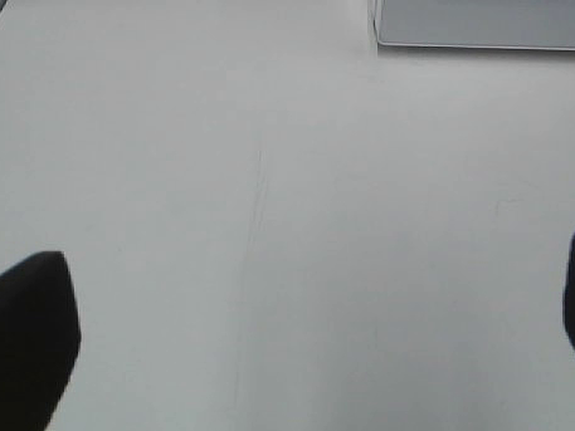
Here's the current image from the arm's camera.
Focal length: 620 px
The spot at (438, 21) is 4.4cm above the tabletop.
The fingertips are 26.0cm off the tabletop.
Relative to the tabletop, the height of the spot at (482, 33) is 3.0cm.
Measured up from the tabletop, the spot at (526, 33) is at 3.1cm.
